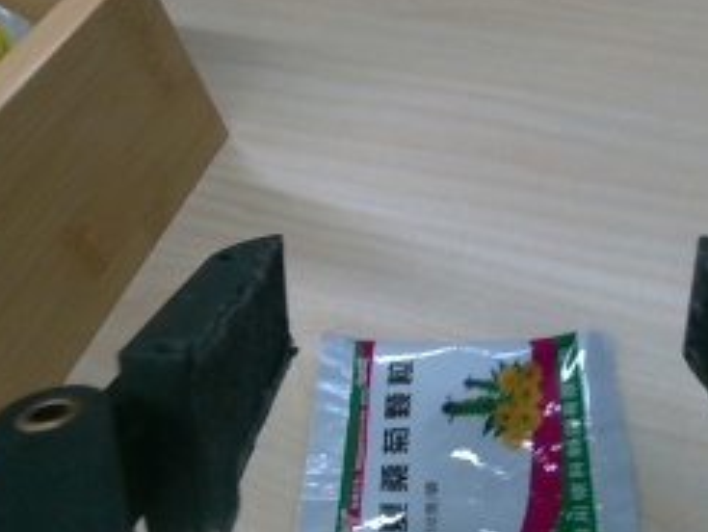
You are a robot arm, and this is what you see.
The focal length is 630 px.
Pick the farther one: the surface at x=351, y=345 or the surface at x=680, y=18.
When the surface at x=351, y=345 and the surface at x=680, y=18 are compared by camera distance, the farther is the surface at x=680, y=18.
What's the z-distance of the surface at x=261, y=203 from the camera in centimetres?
The camera is separated from the surface at x=261, y=203 by 22.7 centimetres.
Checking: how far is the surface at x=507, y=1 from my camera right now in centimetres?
In camera coordinates, the surface at x=507, y=1 has a depth of 26.0 centimetres.
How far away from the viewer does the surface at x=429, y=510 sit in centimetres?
As far as I can tell, the surface at x=429, y=510 is 15.9 centimetres from the camera.
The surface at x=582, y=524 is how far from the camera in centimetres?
The range from the camera to the surface at x=582, y=524 is 14.8 centimetres.
